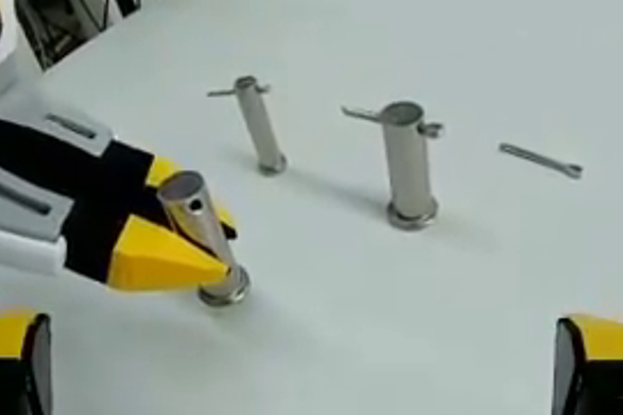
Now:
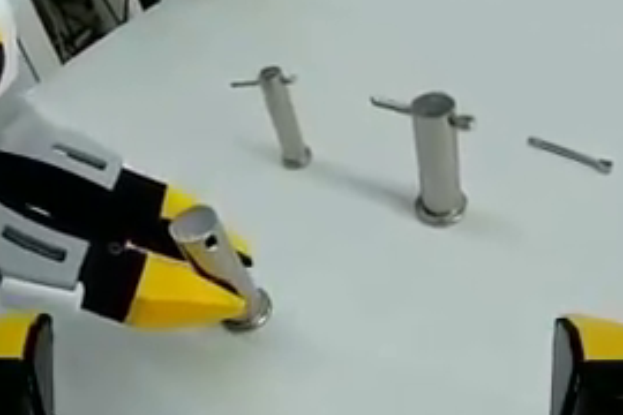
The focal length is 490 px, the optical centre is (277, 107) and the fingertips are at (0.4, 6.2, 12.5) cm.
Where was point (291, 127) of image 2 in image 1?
[267, 135]
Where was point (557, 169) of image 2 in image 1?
[527, 174]
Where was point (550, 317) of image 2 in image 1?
[551, 317]
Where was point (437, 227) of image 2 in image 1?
[409, 231]
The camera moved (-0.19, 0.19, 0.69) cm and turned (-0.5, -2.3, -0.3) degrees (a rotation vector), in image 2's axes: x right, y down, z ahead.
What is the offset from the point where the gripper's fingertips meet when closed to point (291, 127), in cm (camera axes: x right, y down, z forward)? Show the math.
Match in image 1: (267, 135)
Lens distortion: small
Without the rotation = (267, 135) rotated by (0.5, 2.3, 0.3) degrees = (287, 131)
Shift in x = 287 − 291 = -4 px, too small to triangulate
Estimated depth ≈ 27.7 cm
Right of the camera = (x − centre x) × depth ÷ focal length = (291 − 277) × 27.7 ÷ 490 = 0.8 cm
Down from the camera = (y − centre y) × depth ÷ focal length = (127 − 107) × 27.7 ÷ 490 = 1.1 cm
Offset = (right, down, depth) − fingertips = (0.8, 1.1, 27.7) − (0.4, 6.2, 12.5) = (0.4, -5.1, 15.2) cm
Is that point where the fingertips would close? no
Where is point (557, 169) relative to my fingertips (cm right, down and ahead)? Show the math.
Match in image 1: (527, 174)
Lens distortion: too large to triangulate
Estimated depth ≈ 22.9 cm
Right of the camera ≈ 14.8 cm
Down from the camera ≈ 3.3 cm
Offset = (right, down, depth) − fingertips = (14.8, 3.3, 22.9) − (0.4, 6.2, 12.5) = (14.4, -2.9, 10.4) cm
Is that point where the fingertips would close? no
